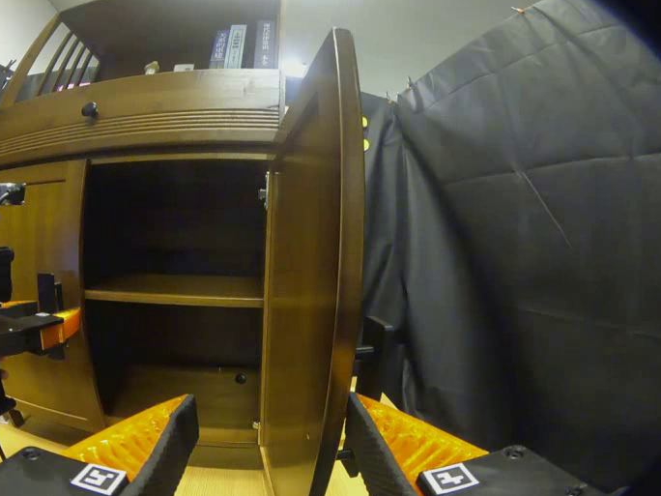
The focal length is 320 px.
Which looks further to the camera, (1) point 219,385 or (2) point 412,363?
(2) point 412,363

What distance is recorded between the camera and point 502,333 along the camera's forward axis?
0.758 meters

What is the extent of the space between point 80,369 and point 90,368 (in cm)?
1.9

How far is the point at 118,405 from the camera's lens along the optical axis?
42.8 cm

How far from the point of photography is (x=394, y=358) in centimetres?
115.1

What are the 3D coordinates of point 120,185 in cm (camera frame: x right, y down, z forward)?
(-41.6, -15.5, 51.4)

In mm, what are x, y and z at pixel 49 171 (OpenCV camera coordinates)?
(-410, -146, 312)

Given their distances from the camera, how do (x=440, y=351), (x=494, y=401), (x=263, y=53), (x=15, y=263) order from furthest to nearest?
1. (x=440, y=351)
2. (x=494, y=401)
3. (x=263, y=53)
4. (x=15, y=263)

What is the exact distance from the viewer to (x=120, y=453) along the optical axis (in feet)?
0.213

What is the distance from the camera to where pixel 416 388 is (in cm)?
98.7

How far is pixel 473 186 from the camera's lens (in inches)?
35.28

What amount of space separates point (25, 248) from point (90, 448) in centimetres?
45.4

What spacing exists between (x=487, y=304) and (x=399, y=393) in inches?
20.88

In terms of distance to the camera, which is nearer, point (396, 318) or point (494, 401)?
point (494, 401)

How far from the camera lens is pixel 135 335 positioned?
695 mm

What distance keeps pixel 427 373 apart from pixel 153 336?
2.893 ft

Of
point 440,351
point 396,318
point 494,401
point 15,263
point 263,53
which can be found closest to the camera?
point 15,263

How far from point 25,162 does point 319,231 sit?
50.8 centimetres

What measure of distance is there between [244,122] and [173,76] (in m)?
0.159

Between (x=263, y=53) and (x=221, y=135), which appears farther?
(x=263, y=53)

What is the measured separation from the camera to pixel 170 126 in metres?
0.364

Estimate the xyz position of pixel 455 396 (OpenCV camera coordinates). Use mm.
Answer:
(425, 518, 835)

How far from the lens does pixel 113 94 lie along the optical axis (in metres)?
0.342
